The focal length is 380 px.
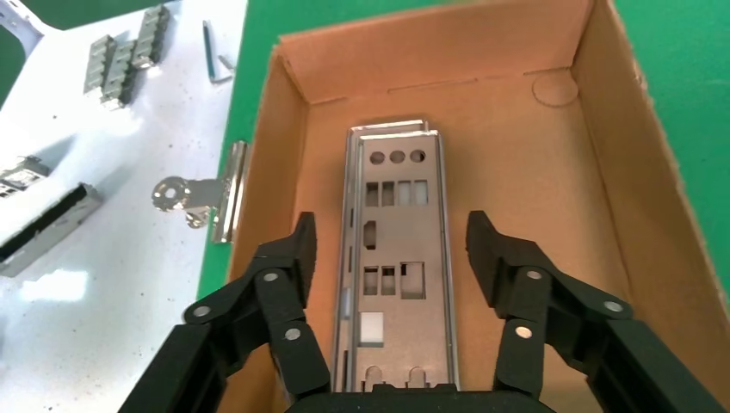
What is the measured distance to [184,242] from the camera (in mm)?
379

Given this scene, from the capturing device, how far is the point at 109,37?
0.548m

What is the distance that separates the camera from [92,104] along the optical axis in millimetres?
513

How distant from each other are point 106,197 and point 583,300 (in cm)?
49.2

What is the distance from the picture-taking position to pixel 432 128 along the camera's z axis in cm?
22.9

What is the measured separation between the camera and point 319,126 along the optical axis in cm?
25.2

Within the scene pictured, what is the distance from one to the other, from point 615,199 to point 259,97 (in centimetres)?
23.4

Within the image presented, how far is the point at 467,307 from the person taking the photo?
0.185m

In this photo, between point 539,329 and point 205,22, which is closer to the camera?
point 539,329

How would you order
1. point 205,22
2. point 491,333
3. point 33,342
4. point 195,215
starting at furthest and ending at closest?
point 205,22 > point 33,342 > point 195,215 > point 491,333

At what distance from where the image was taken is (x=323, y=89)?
0.247 m

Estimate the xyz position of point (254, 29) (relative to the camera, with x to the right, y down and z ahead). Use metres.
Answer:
(-0.093, -0.151, 0.309)

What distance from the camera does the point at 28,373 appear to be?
0.357 meters

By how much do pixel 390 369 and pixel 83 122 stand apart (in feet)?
1.803

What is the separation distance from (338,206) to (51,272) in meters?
0.379

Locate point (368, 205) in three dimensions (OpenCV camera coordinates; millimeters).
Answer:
(2, -3, 206)

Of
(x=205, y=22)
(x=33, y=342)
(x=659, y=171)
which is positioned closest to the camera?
(x=659, y=171)

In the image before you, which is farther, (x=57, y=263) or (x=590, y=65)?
(x=57, y=263)

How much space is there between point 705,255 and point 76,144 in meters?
0.620

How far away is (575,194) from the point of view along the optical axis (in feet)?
0.638

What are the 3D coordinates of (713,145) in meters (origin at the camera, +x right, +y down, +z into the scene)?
(0.179, -0.034, 0.192)
